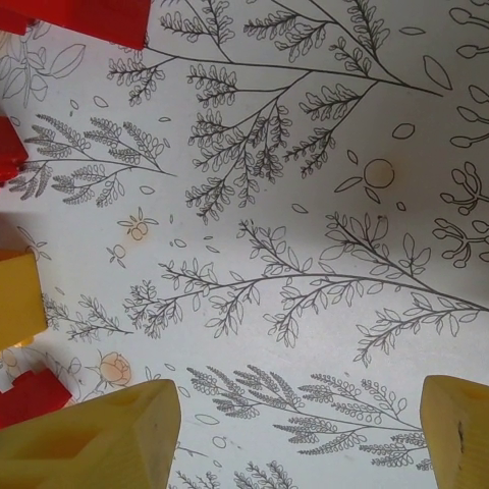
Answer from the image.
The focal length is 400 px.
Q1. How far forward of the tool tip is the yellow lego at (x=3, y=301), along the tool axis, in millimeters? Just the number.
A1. 74

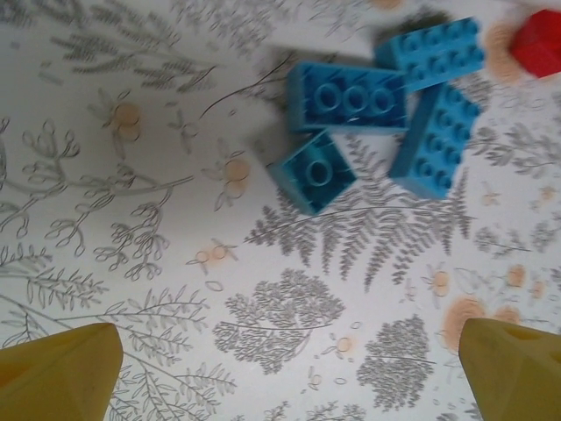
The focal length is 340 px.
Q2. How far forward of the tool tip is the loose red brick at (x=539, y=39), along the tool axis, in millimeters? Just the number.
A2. 181

